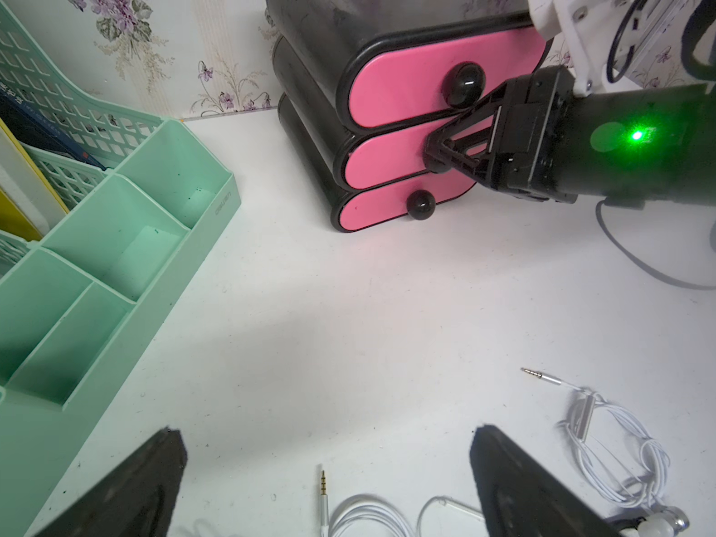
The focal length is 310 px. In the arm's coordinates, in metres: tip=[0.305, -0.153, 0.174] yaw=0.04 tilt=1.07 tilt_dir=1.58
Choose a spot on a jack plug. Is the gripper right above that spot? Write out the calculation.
Jack plug: at (323, 494)
Going straight down, the gripper lands at: (319, 471)
Offset right in the image ≈ 0.002 m
Offset up in the image ≈ -0.013 m
Image right, in the arm's axes = (cos(yaw), sin(yaw)) = (cos(0.04), sin(0.04)) = (0.999, 0.040)
Image up, in the arm's axes = (-sin(yaw), cos(yaw)) = (-0.040, 0.999)
Move = offset right × image right + offset up × image up = 0.002 × (0.999, 0.040) + (-0.013) × (-0.040, 0.999) = (0.003, -0.013) m
New position = tip + move = (0.305, -0.153) + (0.003, -0.013) = (0.308, -0.166) m
Length of the move = √(0.003² + (-0.013)²) = 0.013 m
Lined up (within 0.02 m)? 0.013 < 0.02, so yes
